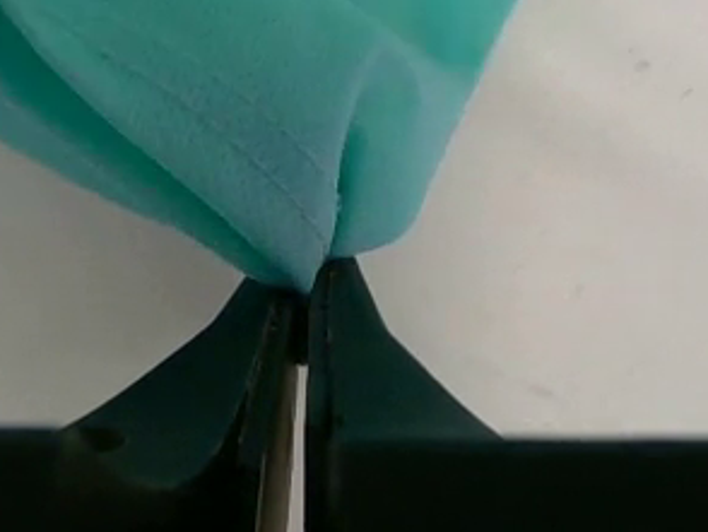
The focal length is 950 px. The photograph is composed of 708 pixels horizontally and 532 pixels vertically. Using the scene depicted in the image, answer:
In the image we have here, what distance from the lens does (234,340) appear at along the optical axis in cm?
10.3

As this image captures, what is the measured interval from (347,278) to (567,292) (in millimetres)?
137

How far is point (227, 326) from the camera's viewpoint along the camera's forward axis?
0.355 feet

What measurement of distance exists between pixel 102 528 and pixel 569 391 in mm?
241

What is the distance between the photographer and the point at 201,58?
153mm

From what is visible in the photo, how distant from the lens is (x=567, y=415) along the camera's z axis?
274 mm

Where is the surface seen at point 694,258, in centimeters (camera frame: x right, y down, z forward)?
(9.0, -0.2, 25.1)

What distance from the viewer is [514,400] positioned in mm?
270

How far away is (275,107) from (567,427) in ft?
0.526

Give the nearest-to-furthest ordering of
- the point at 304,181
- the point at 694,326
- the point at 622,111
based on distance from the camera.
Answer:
the point at 304,181 → the point at 622,111 → the point at 694,326

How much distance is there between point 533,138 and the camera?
0.230 m

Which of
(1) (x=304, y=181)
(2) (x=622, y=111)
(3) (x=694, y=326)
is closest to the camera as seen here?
(1) (x=304, y=181)

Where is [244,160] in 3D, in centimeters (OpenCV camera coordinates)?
(-1.7, -1.7, 14.8)

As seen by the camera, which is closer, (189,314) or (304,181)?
(304,181)

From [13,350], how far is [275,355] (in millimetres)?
168

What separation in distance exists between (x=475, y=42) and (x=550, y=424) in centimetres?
11.7

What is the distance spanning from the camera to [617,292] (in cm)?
25.5

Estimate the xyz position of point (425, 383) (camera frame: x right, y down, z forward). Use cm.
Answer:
(0.7, 1.1, 9.4)

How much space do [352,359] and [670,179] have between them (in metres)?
0.165

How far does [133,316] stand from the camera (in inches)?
9.69

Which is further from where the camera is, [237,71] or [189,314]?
[189,314]

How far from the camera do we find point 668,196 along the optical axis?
0.241 m
